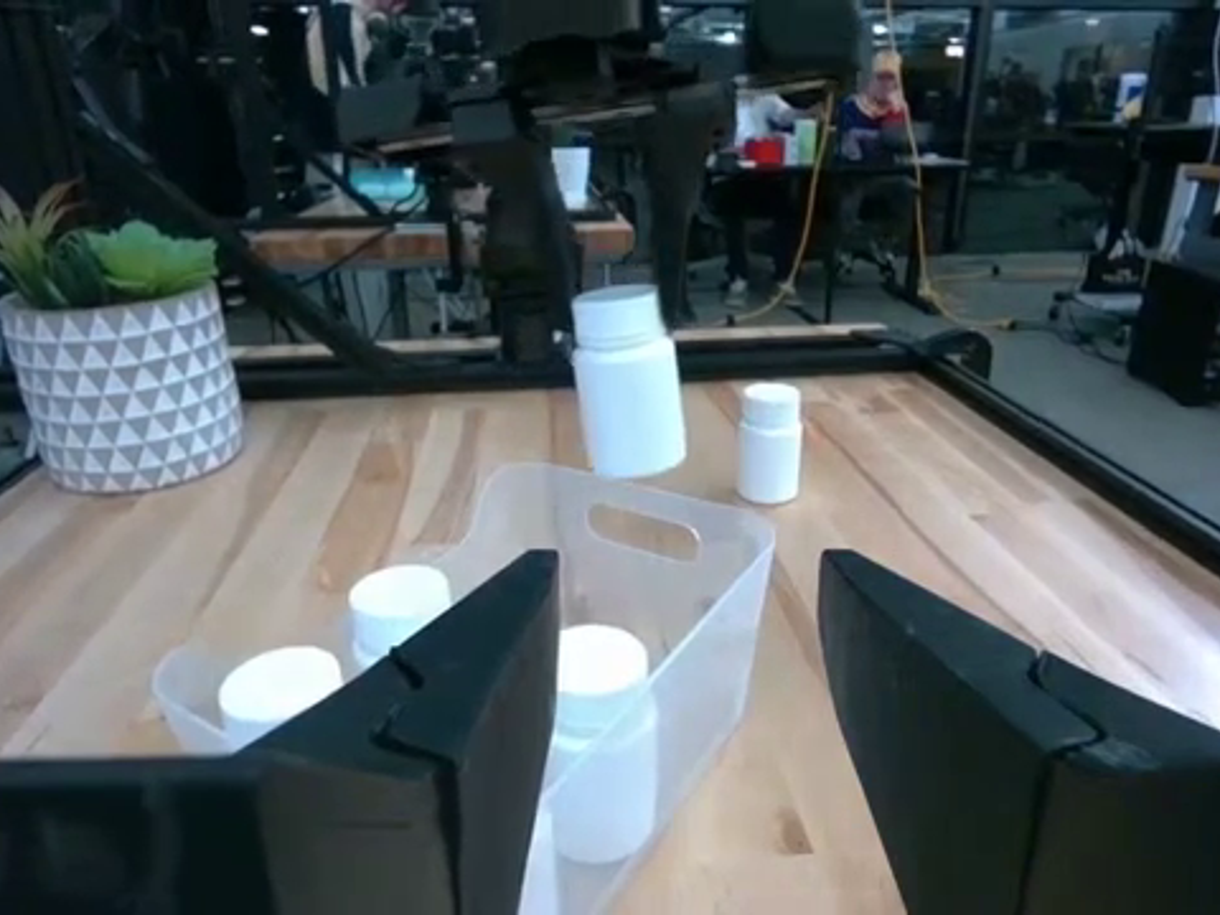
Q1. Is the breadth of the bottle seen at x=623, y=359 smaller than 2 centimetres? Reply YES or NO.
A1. NO

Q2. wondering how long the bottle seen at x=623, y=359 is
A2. ~7.3 centimetres

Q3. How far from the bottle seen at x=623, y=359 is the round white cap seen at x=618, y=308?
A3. ~1.9 centimetres

